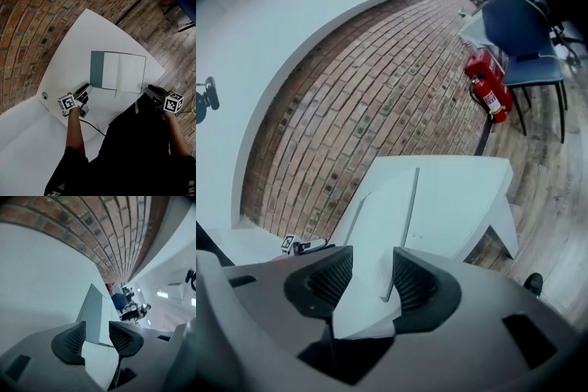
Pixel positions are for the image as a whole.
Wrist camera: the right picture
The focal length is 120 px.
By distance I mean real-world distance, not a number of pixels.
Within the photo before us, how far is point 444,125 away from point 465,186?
0.78 metres

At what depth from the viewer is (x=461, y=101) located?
673mm

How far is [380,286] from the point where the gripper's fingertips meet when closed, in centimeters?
7.8

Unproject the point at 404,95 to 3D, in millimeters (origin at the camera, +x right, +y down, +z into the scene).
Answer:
(93, -588, 554)

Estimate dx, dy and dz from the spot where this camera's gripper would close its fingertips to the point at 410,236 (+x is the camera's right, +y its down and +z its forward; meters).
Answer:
(0.048, 0.004, 0.043)

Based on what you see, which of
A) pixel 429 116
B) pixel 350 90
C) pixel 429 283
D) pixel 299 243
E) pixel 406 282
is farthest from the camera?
pixel 429 116

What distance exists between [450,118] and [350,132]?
67.8 cm

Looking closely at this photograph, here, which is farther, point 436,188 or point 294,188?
point 294,188

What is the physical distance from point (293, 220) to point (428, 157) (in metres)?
0.81

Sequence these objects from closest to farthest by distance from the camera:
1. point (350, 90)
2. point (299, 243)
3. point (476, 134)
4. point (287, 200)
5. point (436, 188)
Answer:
point (436, 188), point (299, 243), point (350, 90), point (287, 200), point (476, 134)

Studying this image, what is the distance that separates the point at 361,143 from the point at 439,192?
0.55m

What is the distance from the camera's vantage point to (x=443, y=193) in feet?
0.46

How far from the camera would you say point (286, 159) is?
0.46m

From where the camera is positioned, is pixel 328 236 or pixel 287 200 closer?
pixel 287 200

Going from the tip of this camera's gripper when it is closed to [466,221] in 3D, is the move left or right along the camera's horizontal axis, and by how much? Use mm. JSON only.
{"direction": "right", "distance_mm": 93}

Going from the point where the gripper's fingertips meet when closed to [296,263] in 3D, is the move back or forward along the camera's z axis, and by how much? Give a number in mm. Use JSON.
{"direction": "back", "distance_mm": 59}

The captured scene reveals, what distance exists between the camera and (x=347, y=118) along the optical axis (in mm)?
507

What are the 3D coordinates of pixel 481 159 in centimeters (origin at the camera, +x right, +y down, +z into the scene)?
(10.0, -3.9, 11.2)

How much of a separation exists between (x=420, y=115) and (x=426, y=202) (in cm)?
69.3

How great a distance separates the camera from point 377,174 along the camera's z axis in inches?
16.32

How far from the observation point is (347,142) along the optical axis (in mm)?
546

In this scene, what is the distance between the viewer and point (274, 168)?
0.45 metres

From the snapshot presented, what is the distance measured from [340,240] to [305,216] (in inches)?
14.28

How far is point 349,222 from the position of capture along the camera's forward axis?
447 mm

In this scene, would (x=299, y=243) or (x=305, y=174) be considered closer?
(x=299, y=243)

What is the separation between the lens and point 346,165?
0.58 m

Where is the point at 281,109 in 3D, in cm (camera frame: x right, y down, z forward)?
(-58.4, -48.0, 36.1)
